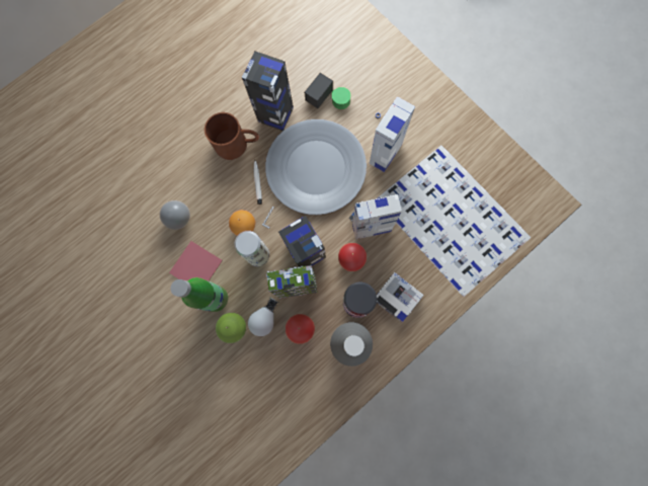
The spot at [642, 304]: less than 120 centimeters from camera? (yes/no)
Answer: no
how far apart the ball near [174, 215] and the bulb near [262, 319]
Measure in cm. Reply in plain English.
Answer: Straight line: 30.2 centimeters.
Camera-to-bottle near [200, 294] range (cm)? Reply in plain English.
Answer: Roughly 82.1 centimeters.
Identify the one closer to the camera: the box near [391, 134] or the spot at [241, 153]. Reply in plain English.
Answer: Going with the box near [391, 134].
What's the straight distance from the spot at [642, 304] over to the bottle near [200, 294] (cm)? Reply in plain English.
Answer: It comes to 165.9 centimeters.
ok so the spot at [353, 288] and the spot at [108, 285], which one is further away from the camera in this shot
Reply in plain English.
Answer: I think the spot at [108, 285].
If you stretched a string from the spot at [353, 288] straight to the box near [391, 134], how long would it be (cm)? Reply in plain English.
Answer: Close to 31.5 centimeters.
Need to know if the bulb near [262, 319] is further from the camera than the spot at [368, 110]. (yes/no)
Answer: no
